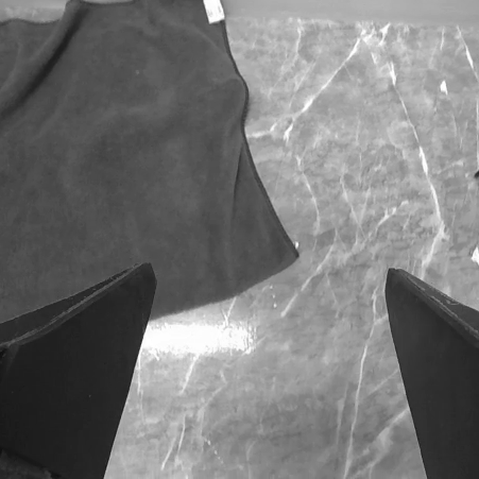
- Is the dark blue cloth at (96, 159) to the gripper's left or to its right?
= left
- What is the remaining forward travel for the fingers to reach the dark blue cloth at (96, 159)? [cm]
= 20.8
